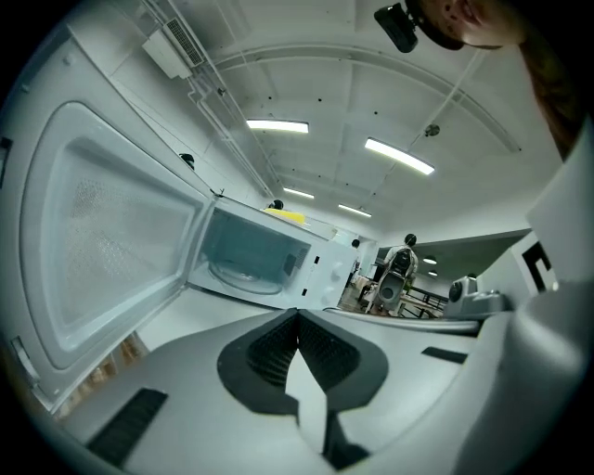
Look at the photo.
### From where this photo was taken, how far away is point [395, 198]? Round it. Reply in plain English.
Maybe 3.8 m.

### What's the front-to-back distance from point [266, 214] to point [361, 223], relative to the camera? Round it. Reply in plain English.
Around 4.6 m deeper.

### please estimate depth for point [370, 228]
Round it. Reply in plain English.
Somewhere near 4.9 m.

